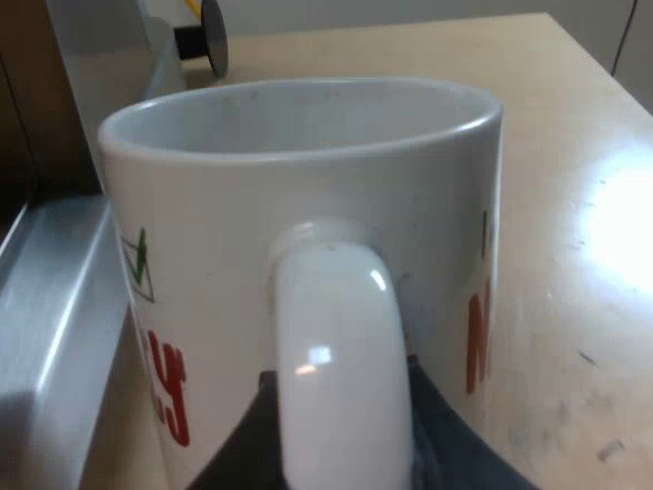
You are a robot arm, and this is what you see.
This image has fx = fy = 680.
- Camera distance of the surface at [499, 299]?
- 26.1 cm
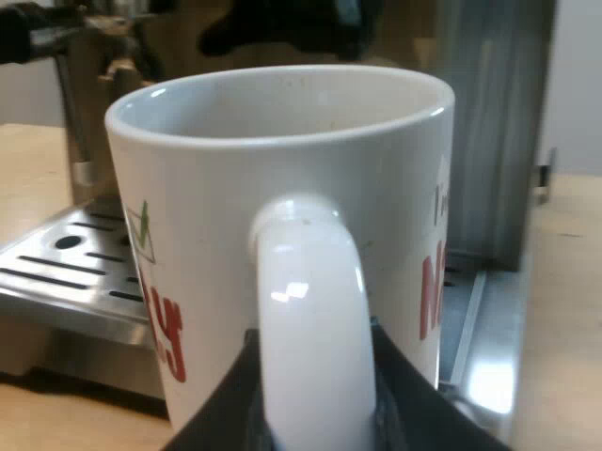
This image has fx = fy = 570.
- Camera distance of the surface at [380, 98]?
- 17.1 cm
